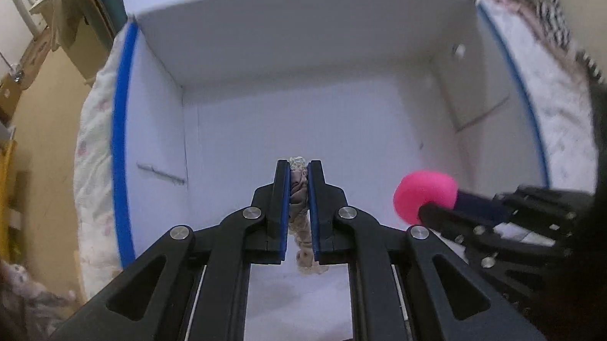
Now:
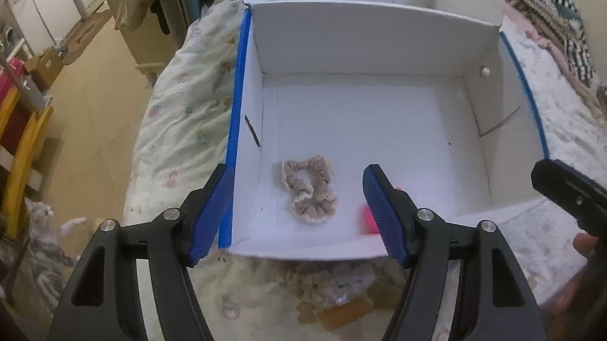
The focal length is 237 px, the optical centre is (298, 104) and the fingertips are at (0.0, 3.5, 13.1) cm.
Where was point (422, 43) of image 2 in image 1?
[372, 25]
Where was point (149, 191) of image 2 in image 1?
[93, 239]
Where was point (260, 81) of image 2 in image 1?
[173, 100]
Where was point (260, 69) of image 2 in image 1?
[174, 84]
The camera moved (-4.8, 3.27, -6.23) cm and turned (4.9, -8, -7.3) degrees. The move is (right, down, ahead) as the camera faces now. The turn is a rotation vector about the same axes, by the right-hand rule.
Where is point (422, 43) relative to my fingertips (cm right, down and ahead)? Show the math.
Same point in image 1: (372, 25)
Lens distortion: too large to triangulate
Depth ≈ 27.0 cm
Right of the camera ≈ 16.1 cm
Down from the camera ≈ -8.0 cm
Offset = (right, down, depth) - fingertips = (16.1, -8.0, 27.0) - (0.0, 3.5, 13.1) = (16.1, -11.5, 13.9) cm
Between the fingers? no
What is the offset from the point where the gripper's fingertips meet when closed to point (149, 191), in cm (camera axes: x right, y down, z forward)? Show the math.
Same point in image 1: (93, 239)
Lens distortion: too large to triangulate
Depth ≈ 24.8 cm
Right of the camera ≈ -19.3 cm
Down from the camera ≈ 11.2 cm
Offset = (right, down, depth) - fingertips = (-19.3, 11.2, 24.8) - (0.0, 3.5, 13.1) = (-19.3, 7.7, 11.7) cm
Between the fingers? no
